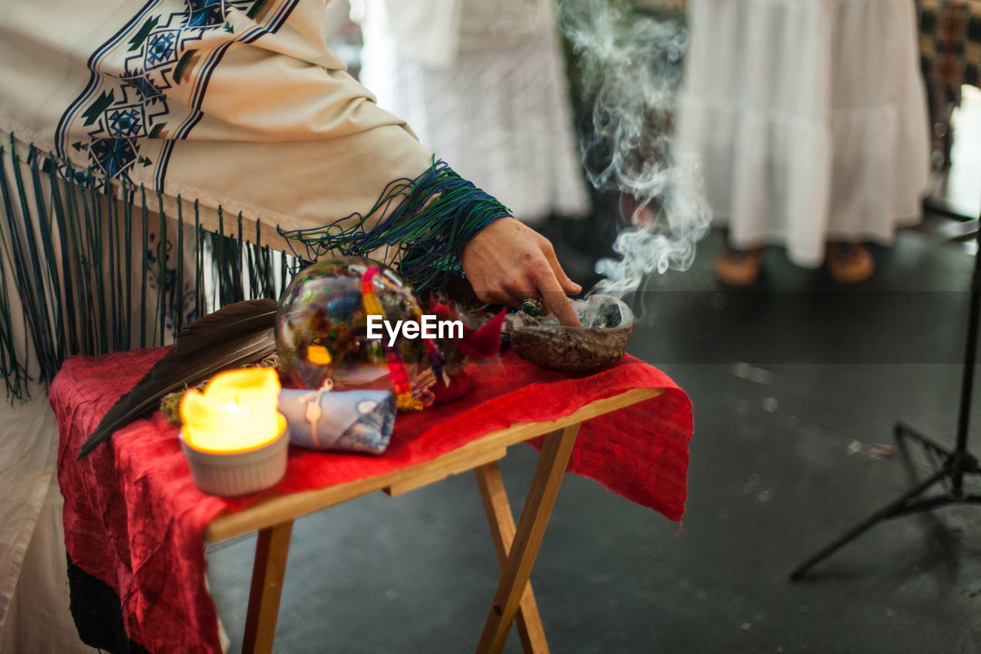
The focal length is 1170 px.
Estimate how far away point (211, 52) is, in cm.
108.4
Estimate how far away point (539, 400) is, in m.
1.007
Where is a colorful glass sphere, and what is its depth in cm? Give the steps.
Location: (344, 325)
Edge pixels: (276, 343), (419, 303)
Apparent size = √((419 - 276)² + (343 - 303)²) = 148 px
Real size ≈ 12.1 cm
Distance = focal length × real size / apparent size = 1170 × 12.1 / 148 = 95.7 cm
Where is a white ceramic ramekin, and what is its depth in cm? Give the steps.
Location: (238, 467)
Edge pixels: (191, 473), (286, 460)
Apparent size = √((286 - 191)² + (473 - 460)²) = 96 px
Real size ≈ 7.0 cm
Distance = focal length × real size / apparent size = 1170 × 7.0 / 96 = 85.3 cm
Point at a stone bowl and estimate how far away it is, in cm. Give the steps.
Location: (577, 340)
Edge pixels: (514, 350), (633, 324)
Apparent size = √((633 - 514)² + (350 - 324)²) = 122 px
Real size ≈ 10.8 cm
Distance = focal length × real size / apparent size = 1170 × 10.8 / 122 = 103.6 cm
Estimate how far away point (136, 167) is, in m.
1.147
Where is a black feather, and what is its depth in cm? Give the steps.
Location: (195, 360)
Edge pixels: (76, 458), (276, 303)
Apparent size = √((276 - 76)² + (458 - 303)²) = 253 px
Real size ≈ 22.2 cm
Distance = focal length × real size / apparent size = 1170 × 22.2 / 253 = 102.7 cm
